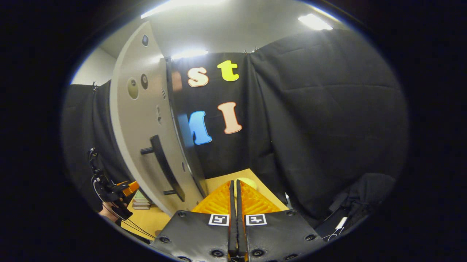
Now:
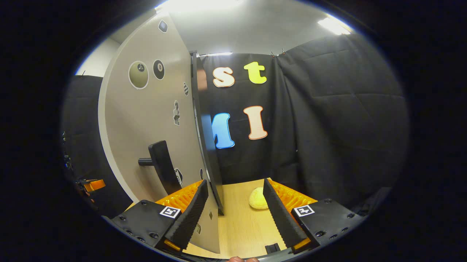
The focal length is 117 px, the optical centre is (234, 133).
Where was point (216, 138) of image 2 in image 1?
[194, 135]
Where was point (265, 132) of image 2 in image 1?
[240, 126]
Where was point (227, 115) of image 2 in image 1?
[202, 113]
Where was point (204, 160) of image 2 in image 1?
[184, 155]
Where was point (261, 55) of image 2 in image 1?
[235, 53]
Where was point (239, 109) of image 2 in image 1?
[214, 106]
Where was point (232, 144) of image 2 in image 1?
[210, 139]
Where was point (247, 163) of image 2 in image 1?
[226, 156]
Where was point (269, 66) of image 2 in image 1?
[242, 63]
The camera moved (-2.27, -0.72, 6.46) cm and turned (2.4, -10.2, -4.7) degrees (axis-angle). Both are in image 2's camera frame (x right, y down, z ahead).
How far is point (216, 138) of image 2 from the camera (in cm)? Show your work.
In image 1: (194, 135)
Lens distortion: small
Without the rotation = (194, 135) rotated by (-2.4, 10.2, 4.7) degrees = (216, 137)
Parallax in y = 137 - 138 = -1 px, too small to triangulate
Estimated depth: about 92.0 cm
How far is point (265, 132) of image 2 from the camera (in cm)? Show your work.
In image 1: (240, 126)
Lens distortion: small
Without the rotation = (240, 126) rotated by (-2.4, 10.2, 4.7) degrees = (262, 132)
Parallax in x = 262 - 265 = -3 px, too small to triangulate
Estimated depth: about 99.3 cm
